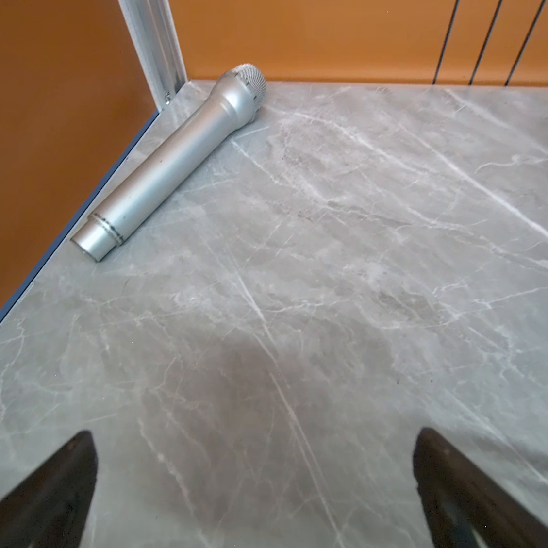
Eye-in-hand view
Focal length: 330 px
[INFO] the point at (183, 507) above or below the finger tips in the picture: below
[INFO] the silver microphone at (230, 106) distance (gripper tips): 28.4cm
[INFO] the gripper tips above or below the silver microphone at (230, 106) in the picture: below
